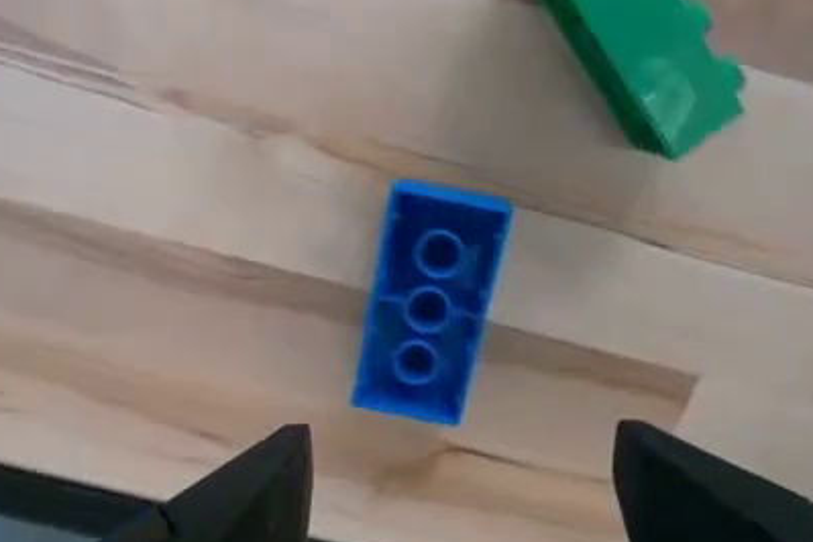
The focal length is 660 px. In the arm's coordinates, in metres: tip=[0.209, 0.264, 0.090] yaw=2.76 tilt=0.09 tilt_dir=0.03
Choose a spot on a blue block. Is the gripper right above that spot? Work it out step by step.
Blue block: pixel (447, 223)
Going straight down, the gripper lands at: (470, 293)
Offset right in the image ≈ -0.007 m
Offset up in the image ≈ 0.019 m
Image right, in the arm's axes = (cos(yaw), sin(yaw)) = (cos(2.76), sin(2.76)) = (-0.928, 0.372)
Image up, in the arm's axes = (-sin(yaw), cos(yaw)) = (-0.372, -0.928)
Move = offset right × image right + offset up × image up = -0.007 × (-0.928, 0.372) + 0.019 × (-0.372, -0.928) = (-0.001, -0.020) m
Target = tip + move = (0.209, 0.264) + (-0.001, -0.020) = (0.208, 0.244) m
Length of the move = √((-0.001)² + (-0.020)²) = 0.02002 m
Lined up (within 0.02 m)? 0.02002 ≥ 0.02, so no
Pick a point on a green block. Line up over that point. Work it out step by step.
Green block: pixel (632, 27)
Going straight down, the gripper lands at: (470, 293)
Offset right in the image ≈ 0.035 m
Offset up in the image ≈ 0.067 m
Image right, in the arm's axes = (cos(yaw), sin(yaw)) = (cos(2.76), sin(2.76)) = (-0.928, 0.372)
Image up, in the arm's axes = (-sin(yaw), cos(yaw)) = (-0.372, -0.928)
Move = offset right × image right + offset up × image up = 0.035 × (-0.928, 0.372) + 0.067 × (-0.372, -0.928) = (-0.057, -0.049) m
Target = tip + move = (0.209, 0.264) + (-0.057, -0.049) = (0.152, 0.215) m
Length of the move = √((-0.057)² + (-0.049)²) = 0.075 m
Lined up before moving (within 0.02 m)? 0.075 ≥ 0.02, so no
